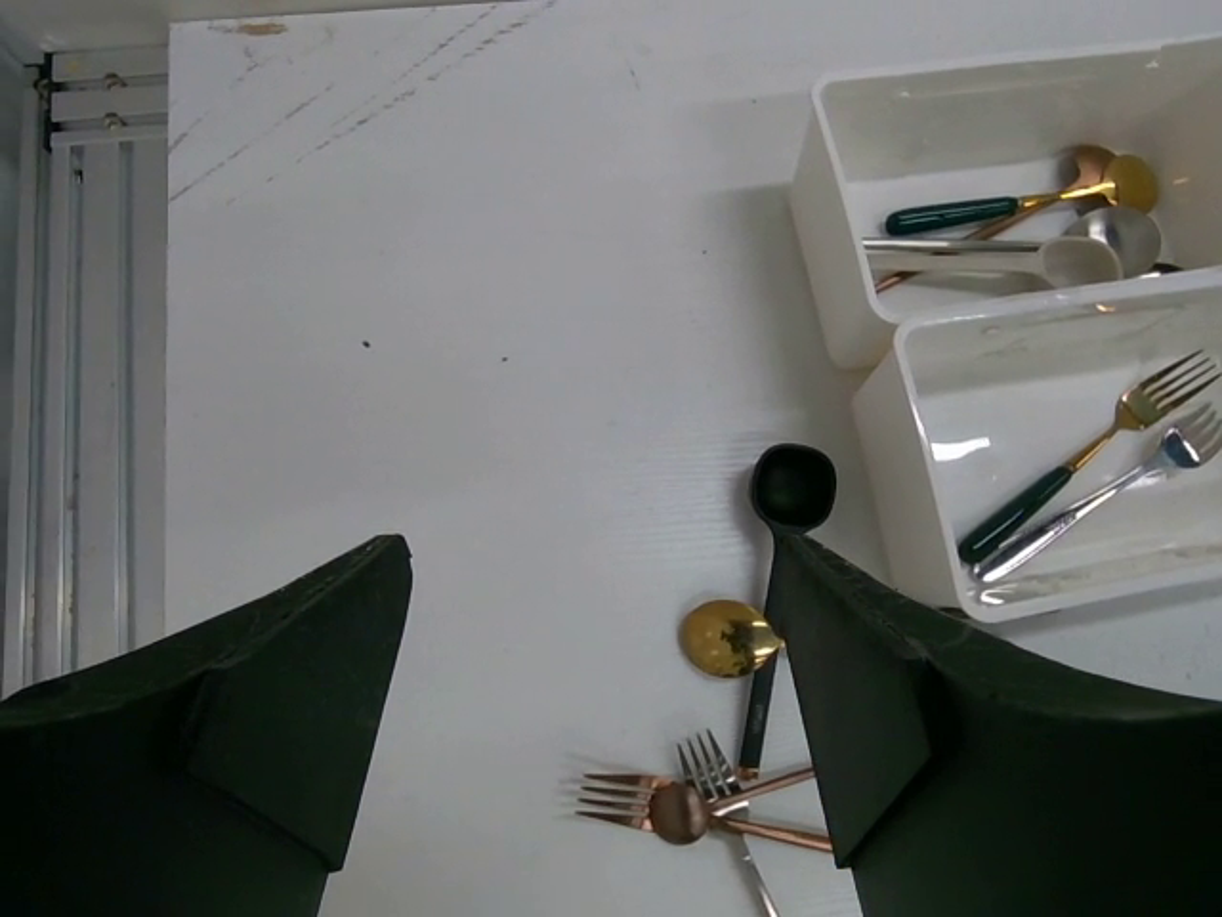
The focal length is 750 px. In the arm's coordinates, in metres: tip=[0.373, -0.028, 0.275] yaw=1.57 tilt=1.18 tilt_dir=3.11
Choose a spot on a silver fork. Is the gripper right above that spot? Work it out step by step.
Silver fork: at (1190, 440)
Spot straight below the gripper: (578, 636)
Offset right in the picture ≈ 0.358 m
Offset up in the picture ≈ 0.108 m
Picture right, in the arm's axes = (cos(yaw), sin(yaw)) = (cos(1.57), sin(1.57)) = (0.001, 1.000)
Picture up, in the arm's axes = (-sin(yaw), cos(yaw)) = (-1.000, 0.001)
Move = offset right · picture right + offset up · picture up = 0.358 · (0.001, 1.000) + 0.108 · (-1.000, 0.001) = (-0.108, 0.358) m
Goal = tip + move = (0.373, -0.028) + (-0.108, 0.358) = (0.265, 0.330) m
Distance to move = √((-0.108)² + 0.358²) = 0.374 m
Lined up (within 0.02 m)? 0.374 ≥ 0.02, so no
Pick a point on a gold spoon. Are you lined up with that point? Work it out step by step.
Gold spoon: at (728, 639)
Spot straight below the gripper: (578, 636)
Offset right in the picture ≈ 0.079 m
Offset up in the picture ≈ -0.003 m
Picture right, in the arm's axes = (cos(yaw), sin(yaw)) = (cos(1.57), sin(1.57)) = (0.001, 1.000)
Picture up, in the arm's axes = (-sin(yaw), cos(yaw)) = (-1.000, 0.001)
Move = offset right · picture right + offset up · picture up = 0.079 · (0.001, 1.000) + (-0.003) · (-1.000, 0.001) = (0.003, 0.079) m
Goal = tip + move = (0.373, -0.028) + (0.003, 0.079) = (0.376, 0.051) m
Distance to move = √(0.003² + 0.079²) = 0.079 m
Lined up (within 0.02 m)? 0.079 ≥ 0.02, so no
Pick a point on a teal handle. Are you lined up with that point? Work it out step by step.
Teal handle: at (927, 218)
Spot straight below the gripper: (578, 636)
Offset right in the picture ≈ 0.211 m
Offset up in the picture ≈ 0.245 m
Picture right, in the arm's axes = (cos(yaw), sin(yaw)) = (cos(1.57), sin(1.57)) = (0.001, 1.000)
Picture up, in the arm's axes = (-sin(yaw), cos(yaw)) = (-1.000, 0.001)
Move = offset right · picture right + offset up · picture up = 0.211 · (0.001, 1.000) + 0.245 · (-1.000, 0.001) = (-0.245, 0.211) m
Goal = tip + move = (0.373, -0.028) + (-0.245, 0.211) = (0.128, 0.183) m
Distance to move = √((-0.245)² + 0.211²) = 0.323 m
Lined up (within 0.02 m)? 0.323 ≥ 0.02, so no
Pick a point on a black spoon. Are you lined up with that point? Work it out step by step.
Black spoon: at (795, 476)
Spot straight below the gripper: (578, 636)
Offset right in the picture ≈ 0.118 m
Offset up in the picture ≈ 0.083 m
Picture right, in the arm's axes = (cos(yaw), sin(yaw)) = (cos(1.57), sin(1.57)) = (0.001, 1.000)
Picture up, in the arm's axes = (-sin(yaw), cos(yaw)) = (-1.000, 0.001)
Move = offset right · picture right + offset up · picture up = 0.118 · (0.001, 1.000) + 0.083 · (-1.000, 0.001) = (-0.083, 0.118) m
Goal = tip + move = (0.373, -0.028) + (-0.083, 0.118) = (0.290, 0.090) m
Distance to move = √((-0.083)² + 0.118²) = 0.144 m
Lined up (within 0.02 m)? 0.144 ≥ 0.02, so no
